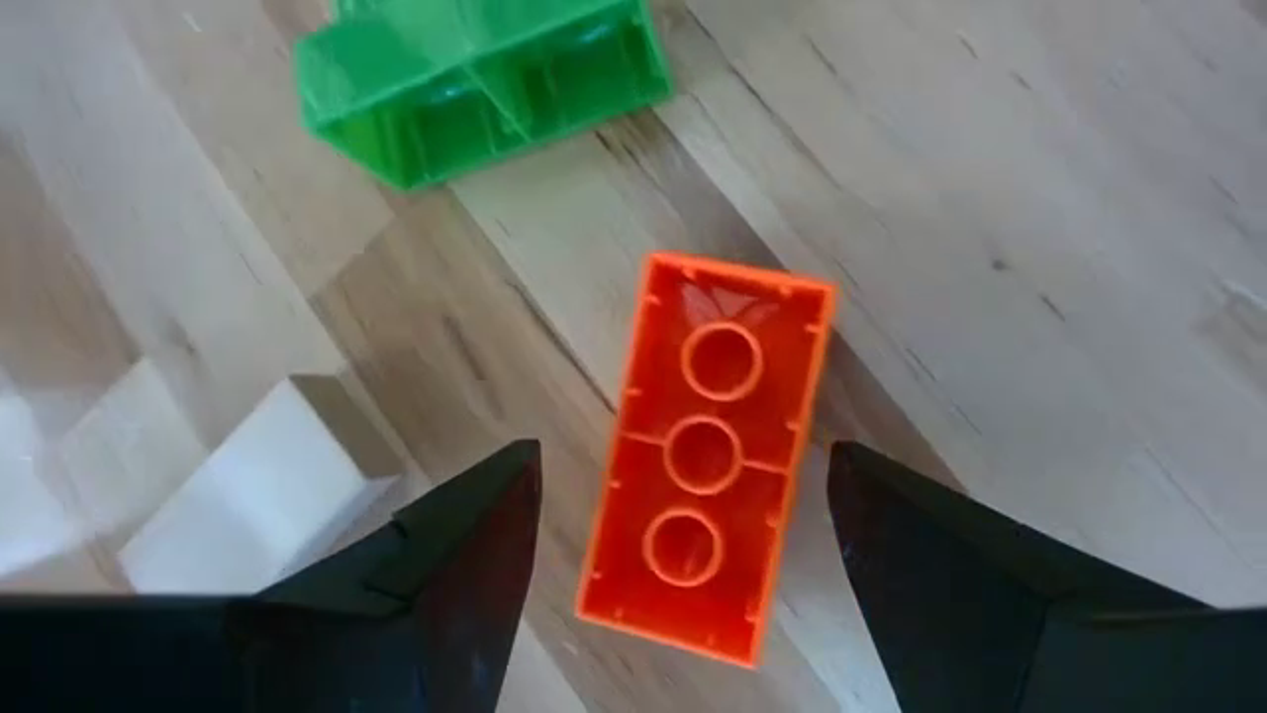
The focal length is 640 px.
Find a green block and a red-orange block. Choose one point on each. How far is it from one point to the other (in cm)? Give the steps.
Green block: pixel (446, 82), depth ≈ 11.3 cm
Red-orange block: pixel (733, 329), depth ≈ 10.6 cm
Offset in the image plane ≈ 6.7 cm
Depth offset = 11.3 - 10.6 = 0.7 cm
Total distance = √(offset in the image plane² + depth offset²) = √(6.7² + 0.7²) = 6.7 cm
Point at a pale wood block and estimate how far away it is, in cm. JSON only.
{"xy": [305, 464], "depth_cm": 13.1}
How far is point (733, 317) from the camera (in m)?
0.11
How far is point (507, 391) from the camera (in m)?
0.14
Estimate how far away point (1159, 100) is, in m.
0.11
